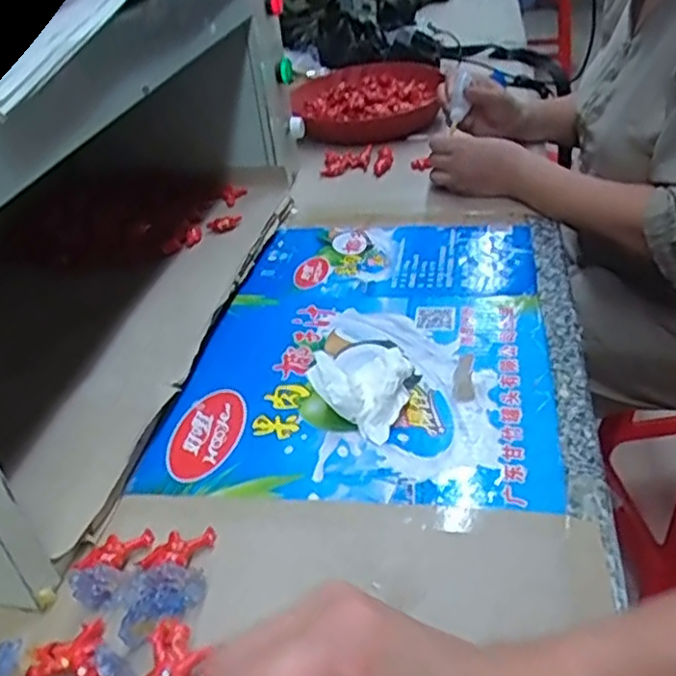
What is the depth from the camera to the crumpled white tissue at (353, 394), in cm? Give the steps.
Opposite edges: (306, 374), (414, 374)
True size parallel to the image plane: about 8.2 cm
Apparent size = 414 - 306 = 108 px
Focal length: about 680 px
Distance from the camera = focal length * true size / apparent size = 680 * 8.2 / 108 = 51.6 cm
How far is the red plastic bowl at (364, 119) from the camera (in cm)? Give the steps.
Opposite edges: (291, 113), (437, 97)
True size parallel to the image plane: about 23.2 cm
Apparent size = sqrt((437 - 291)^2 + (113 - 97)^2) = 147 px
Distance from the camera = focal length * true size / apparent size = 680 * 23.2 / 147 = 107.3 cm
